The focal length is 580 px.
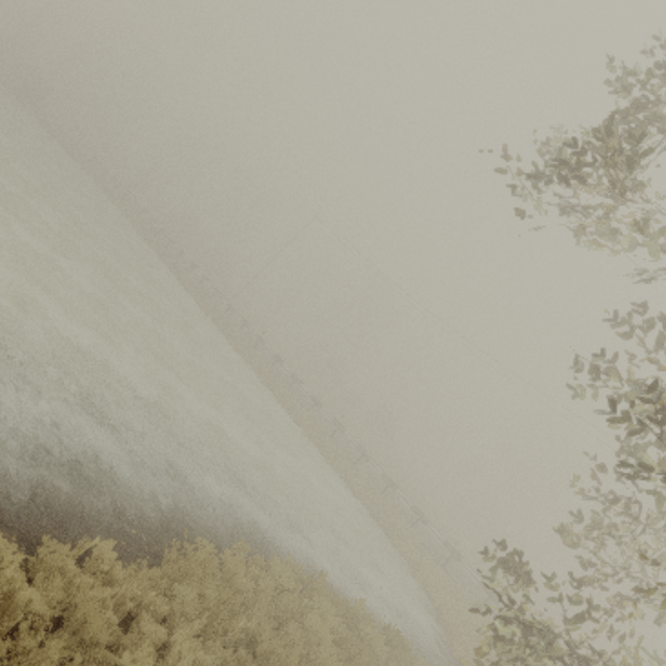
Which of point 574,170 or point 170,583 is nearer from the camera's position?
point 574,170

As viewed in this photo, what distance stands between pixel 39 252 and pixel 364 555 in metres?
14.3

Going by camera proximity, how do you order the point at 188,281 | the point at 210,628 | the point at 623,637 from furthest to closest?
the point at 188,281 → the point at 623,637 → the point at 210,628

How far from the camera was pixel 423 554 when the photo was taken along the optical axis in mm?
25714

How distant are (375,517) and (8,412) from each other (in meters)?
20.0

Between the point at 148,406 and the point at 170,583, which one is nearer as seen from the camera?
the point at 170,583

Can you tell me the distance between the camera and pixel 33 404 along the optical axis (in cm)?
923

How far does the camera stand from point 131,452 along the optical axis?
11.0 meters

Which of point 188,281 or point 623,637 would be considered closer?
point 623,637

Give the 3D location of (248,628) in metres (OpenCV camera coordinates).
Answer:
(-1.32, 4.19, 9.02)

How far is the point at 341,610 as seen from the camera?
1226cm

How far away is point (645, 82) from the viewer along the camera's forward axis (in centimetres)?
786

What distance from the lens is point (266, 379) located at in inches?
1256

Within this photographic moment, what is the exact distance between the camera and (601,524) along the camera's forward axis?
12.4 m

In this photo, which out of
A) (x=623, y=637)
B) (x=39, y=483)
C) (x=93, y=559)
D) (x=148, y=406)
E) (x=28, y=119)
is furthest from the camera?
(x=28, y=119)

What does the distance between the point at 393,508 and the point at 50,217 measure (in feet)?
63.8

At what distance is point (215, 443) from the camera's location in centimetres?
1632

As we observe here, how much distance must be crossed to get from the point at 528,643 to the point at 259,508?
252 inches

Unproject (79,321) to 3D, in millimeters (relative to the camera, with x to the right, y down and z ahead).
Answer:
(-6938, -312, 15054)
